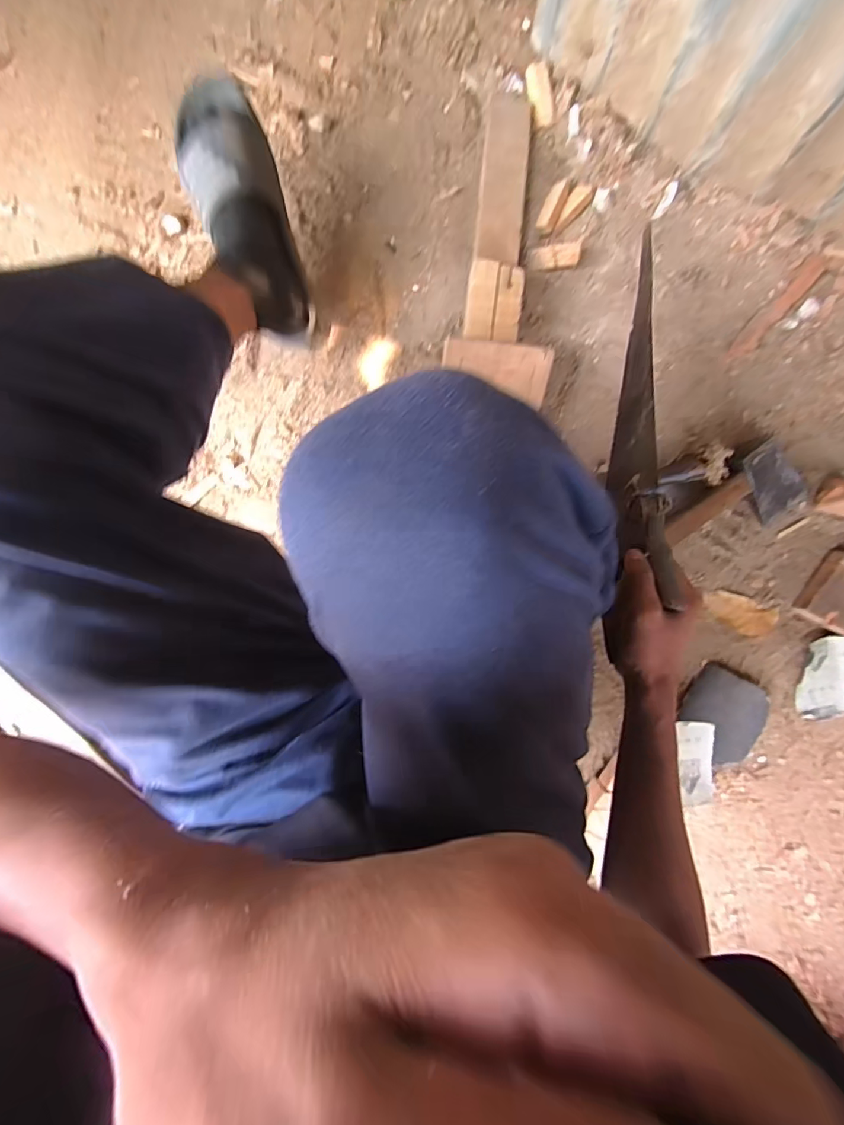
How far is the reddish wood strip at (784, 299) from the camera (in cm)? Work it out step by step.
Edge pixels: (825, 256), (733, 359)
Actual size ~ 17.8 cm
Size in pixels = sqrt((825 - 733)**2 + (359 - 256)**2) = 138 px
Focal length ~ 440 px
Distance from the camera = focal length * actual size / size in pixels = 440 * 17.8 / 138 = 56.8 cm
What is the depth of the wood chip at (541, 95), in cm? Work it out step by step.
Edge pixels: (534, 62), (546, 128)
Actual size ~ 8.7 cm
Size in pixels = sqrt((546 - 534)**2 + (128 - 62)**2) = 67 px
Distance from the camera = focal length * actual size / size in pixels = 440 * 8.7 / 67 = 57.1 cm
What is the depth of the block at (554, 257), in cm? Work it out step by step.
Edge pixels: (527, 260), (582, 253)
Actual size ~ 7.5 cm
Size in pixels = sqrt((582 - 527)**2 + (260 - 253)**2) = 55 px
Distance from the camera = focal length * actual size / size in pixels = 440 * 7.5 / 55 = 60.0 cm
